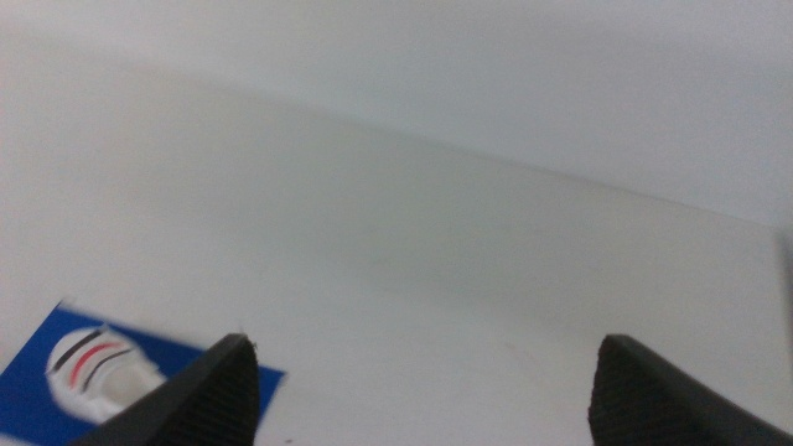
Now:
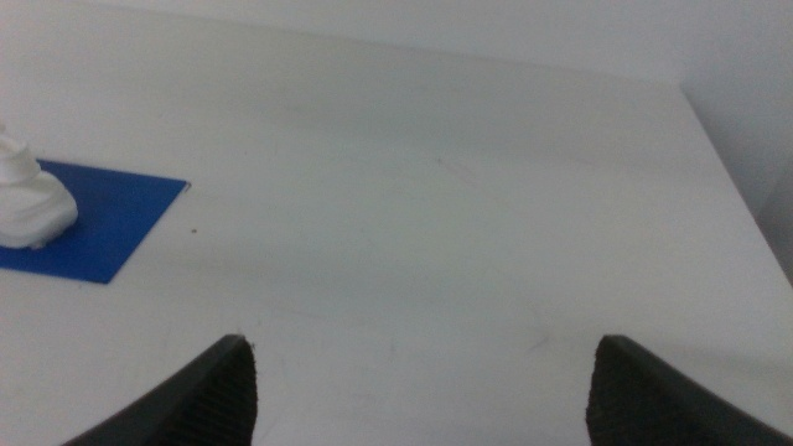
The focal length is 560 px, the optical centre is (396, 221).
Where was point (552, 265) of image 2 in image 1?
out of view
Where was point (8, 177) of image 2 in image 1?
hidden
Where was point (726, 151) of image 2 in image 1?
out of view
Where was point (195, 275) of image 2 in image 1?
out of view
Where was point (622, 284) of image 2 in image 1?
out of view
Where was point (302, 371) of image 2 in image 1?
out of view
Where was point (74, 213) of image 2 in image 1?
hidden
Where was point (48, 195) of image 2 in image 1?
hidden
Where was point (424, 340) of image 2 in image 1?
out of view
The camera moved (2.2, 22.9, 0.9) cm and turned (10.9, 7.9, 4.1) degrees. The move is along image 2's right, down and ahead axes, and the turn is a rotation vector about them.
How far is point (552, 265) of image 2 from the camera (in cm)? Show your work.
Match in image 1: out of view, so can't triangulate
Depth ≈ 34.2 cm
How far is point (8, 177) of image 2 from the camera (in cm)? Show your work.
Match in image 1: hidden, so can't triangulate
Depth ≈ 30.0 cm
